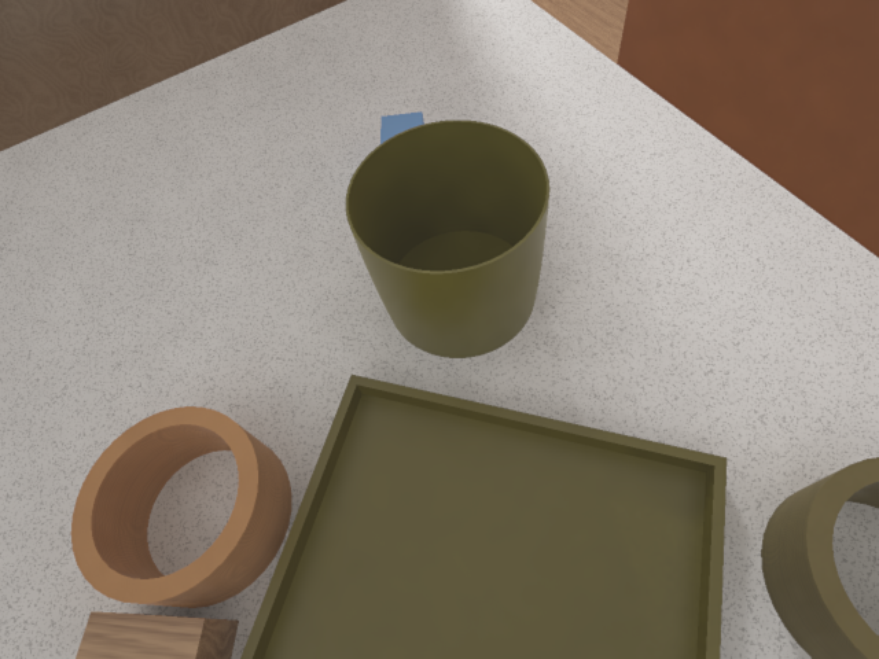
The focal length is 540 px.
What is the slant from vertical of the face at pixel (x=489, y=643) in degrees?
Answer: 90
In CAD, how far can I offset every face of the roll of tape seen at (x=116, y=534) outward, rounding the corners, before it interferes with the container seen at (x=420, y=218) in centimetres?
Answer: 10.5
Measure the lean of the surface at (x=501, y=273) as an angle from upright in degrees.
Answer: 0
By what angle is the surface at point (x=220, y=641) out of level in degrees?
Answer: 90
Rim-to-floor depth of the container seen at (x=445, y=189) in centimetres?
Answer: 9.3
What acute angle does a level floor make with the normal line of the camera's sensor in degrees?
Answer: 60
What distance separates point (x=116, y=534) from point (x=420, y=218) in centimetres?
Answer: 25.7
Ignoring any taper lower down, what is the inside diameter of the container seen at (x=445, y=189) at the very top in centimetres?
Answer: 10.5
